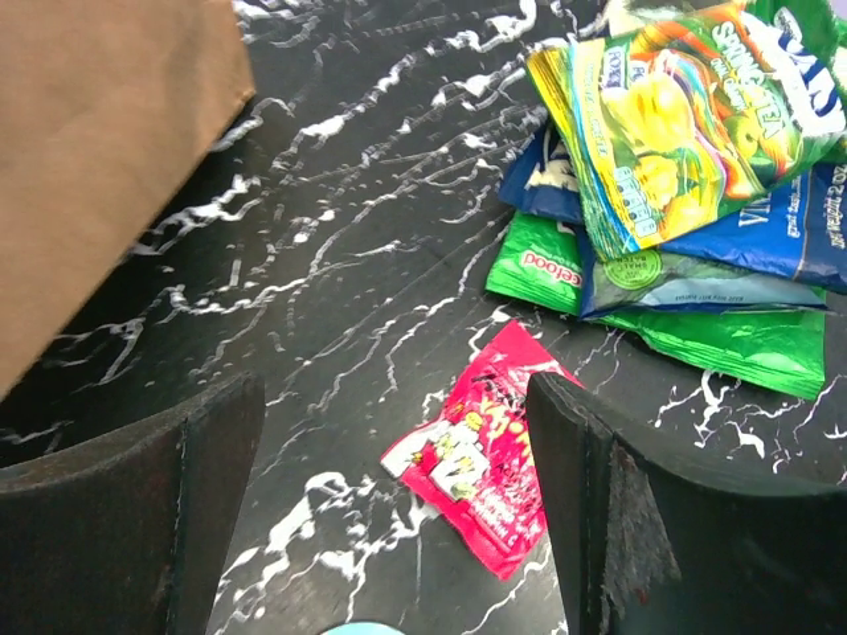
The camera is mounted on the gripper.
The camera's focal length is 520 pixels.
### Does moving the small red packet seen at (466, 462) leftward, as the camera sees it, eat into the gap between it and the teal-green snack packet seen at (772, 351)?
no

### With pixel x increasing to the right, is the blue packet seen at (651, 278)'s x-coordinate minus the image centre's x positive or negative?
positive

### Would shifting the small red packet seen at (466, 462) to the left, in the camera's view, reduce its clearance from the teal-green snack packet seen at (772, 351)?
no

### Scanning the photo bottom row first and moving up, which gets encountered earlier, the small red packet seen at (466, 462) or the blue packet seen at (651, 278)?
the small red packet

